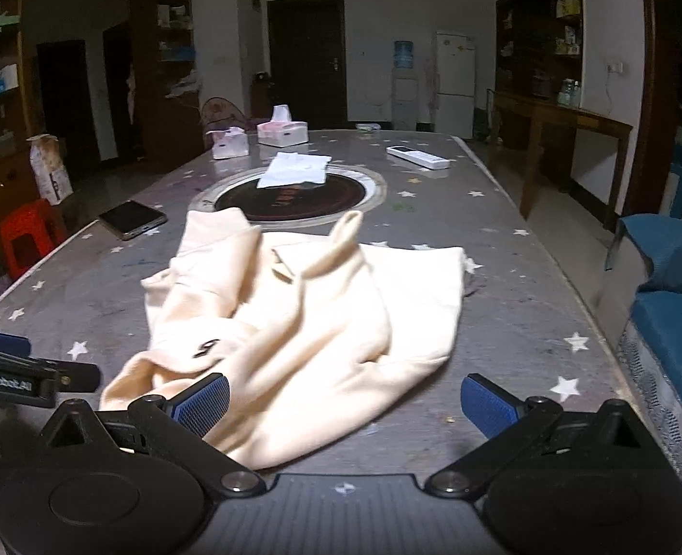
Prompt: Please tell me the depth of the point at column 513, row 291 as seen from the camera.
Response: From the lens, the point at column 513, row 291 is about 12.0 in away.

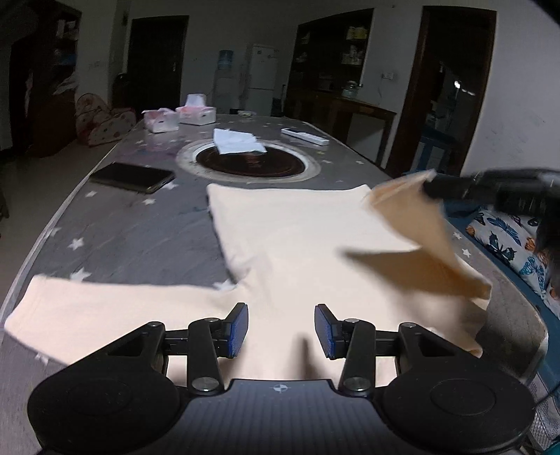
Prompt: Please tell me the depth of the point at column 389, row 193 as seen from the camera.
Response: From the lens, the point at column 389, row 193 is about 8.6 in away.

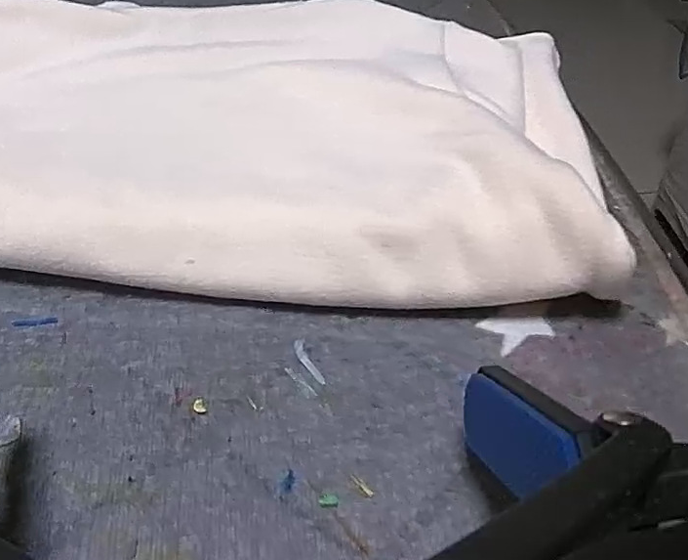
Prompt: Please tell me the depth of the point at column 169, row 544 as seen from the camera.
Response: From the lens, the point at column 169, row 544 is about 5.9 in away.

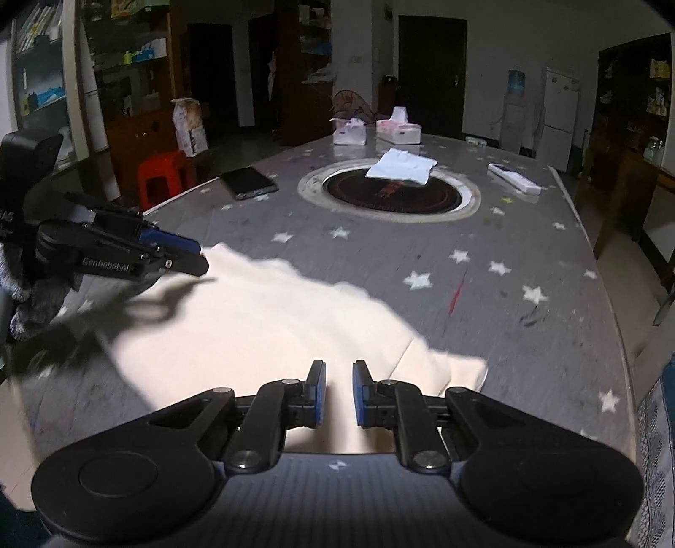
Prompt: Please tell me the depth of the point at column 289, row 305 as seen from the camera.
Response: From the lens, the point at column 289, row 305 is about 9.4 in away.

